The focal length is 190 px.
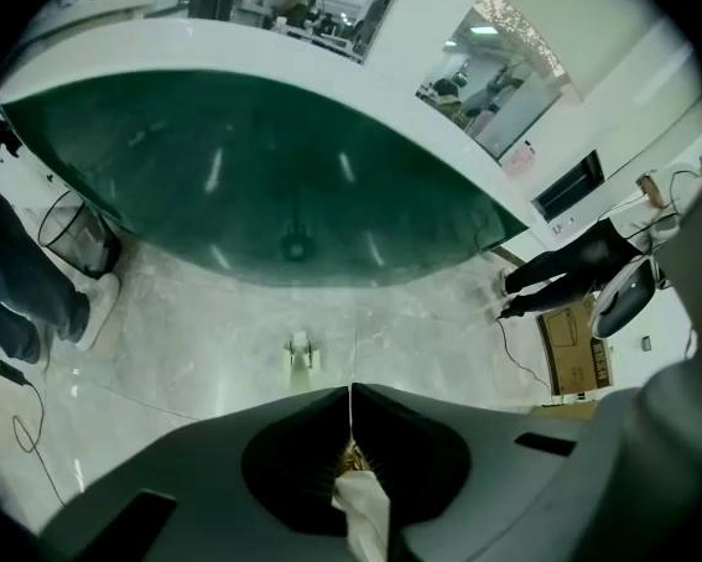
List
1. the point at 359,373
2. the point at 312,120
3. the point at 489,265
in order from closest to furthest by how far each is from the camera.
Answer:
the point at 312,120
the point at 359,373
the point at 489,265

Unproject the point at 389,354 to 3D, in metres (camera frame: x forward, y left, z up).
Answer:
(0.641, -0.140, -0.268)

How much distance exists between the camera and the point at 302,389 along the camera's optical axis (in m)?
0.50

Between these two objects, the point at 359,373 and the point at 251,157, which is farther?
the point at 359,373

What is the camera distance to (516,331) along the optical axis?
1027 millimetres

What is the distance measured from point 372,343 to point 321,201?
1.750 feet

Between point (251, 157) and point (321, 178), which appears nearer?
point (251, 157)

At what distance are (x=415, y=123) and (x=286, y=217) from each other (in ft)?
2.25

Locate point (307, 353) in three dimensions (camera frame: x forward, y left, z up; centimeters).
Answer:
(54.5, 13.5, -22.3)

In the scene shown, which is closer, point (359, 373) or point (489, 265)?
point (359, 373)

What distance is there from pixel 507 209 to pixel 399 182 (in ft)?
0.74

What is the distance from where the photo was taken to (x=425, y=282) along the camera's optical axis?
85.1cm

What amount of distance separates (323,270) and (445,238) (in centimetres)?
29.7

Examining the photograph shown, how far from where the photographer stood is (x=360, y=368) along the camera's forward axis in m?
0.59

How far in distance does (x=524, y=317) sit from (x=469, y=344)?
834mm

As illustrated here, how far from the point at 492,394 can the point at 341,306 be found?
929 mm

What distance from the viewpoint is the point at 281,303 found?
58.7cm

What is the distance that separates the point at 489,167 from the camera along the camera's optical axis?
0.54 meters

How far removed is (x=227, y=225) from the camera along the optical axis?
0.25 meters

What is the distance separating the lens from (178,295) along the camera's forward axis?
0.47m

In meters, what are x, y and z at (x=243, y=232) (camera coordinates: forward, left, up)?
(0.268, 0.169, 0.078)

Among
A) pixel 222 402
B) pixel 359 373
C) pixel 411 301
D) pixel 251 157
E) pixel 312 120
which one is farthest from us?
pixel 411 301

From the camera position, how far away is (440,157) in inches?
6.86
